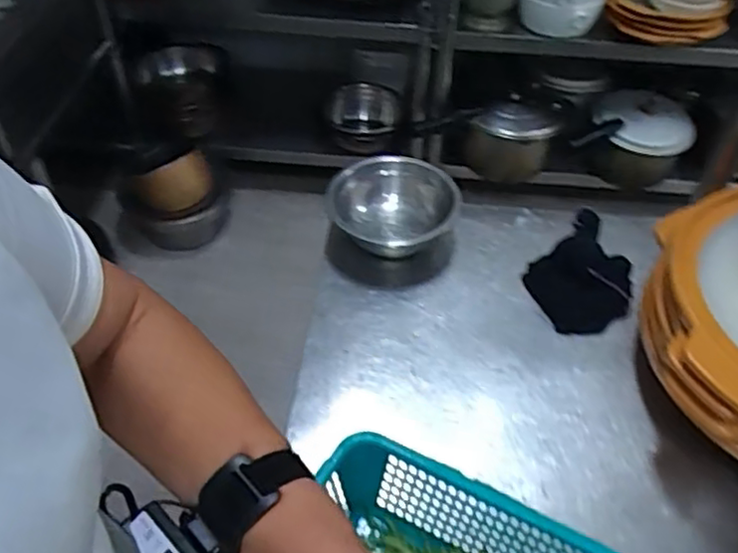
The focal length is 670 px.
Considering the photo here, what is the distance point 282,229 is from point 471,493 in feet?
5.470

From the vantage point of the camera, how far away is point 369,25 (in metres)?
1.699

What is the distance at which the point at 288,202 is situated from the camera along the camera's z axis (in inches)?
86.35

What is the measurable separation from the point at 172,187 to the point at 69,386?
5.746 ft

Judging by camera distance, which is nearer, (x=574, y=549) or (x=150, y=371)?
(x=150, y=371)

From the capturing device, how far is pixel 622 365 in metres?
0.787

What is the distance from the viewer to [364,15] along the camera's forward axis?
1708 mm

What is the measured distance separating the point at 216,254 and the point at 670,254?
1.455 m

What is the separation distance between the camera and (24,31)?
1.562 metres

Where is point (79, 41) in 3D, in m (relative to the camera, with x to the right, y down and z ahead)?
(-0.700, -0.571, 1.664)

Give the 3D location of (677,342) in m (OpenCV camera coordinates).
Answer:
(0.302, 0.065, 0.636)

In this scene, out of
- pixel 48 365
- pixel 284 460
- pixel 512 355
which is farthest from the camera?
pixel 512 355

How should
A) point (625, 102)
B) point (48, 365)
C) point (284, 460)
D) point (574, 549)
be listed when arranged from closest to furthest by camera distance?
point (48, 365) < point (284, 460) < point (574, 549) < point (625, 102)

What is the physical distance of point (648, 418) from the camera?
29.45 inches

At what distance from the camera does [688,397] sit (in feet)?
2.058

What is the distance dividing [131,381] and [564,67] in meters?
1.819

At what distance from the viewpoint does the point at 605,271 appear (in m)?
0.814

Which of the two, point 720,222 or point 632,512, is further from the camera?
point 720,222

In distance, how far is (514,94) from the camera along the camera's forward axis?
75.65 inches

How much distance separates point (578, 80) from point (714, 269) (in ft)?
4.472

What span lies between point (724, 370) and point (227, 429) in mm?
452

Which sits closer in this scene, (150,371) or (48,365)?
(48,365)

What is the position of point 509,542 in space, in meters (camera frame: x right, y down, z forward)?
(0.124, 0.235, 0.582)
